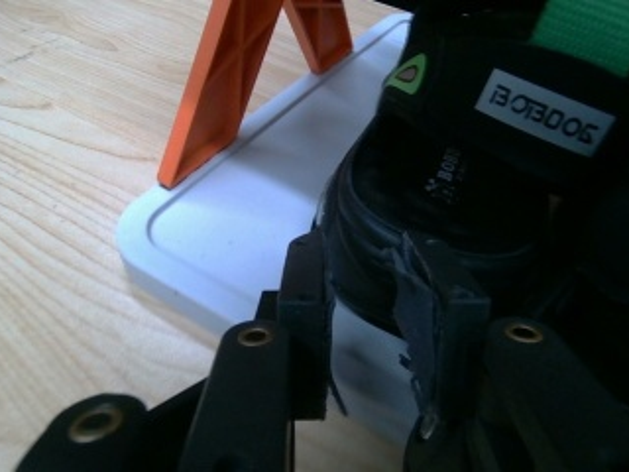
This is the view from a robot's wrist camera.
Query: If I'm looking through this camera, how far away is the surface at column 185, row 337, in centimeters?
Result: ~12.9 cm
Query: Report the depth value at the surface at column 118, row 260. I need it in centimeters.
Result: ~14.6 cm
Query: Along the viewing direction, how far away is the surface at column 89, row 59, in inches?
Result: ~9.2 in
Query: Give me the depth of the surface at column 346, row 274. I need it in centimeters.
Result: ~11.5 cm
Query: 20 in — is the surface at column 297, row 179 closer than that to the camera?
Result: yep
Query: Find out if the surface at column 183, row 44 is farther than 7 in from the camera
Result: yep
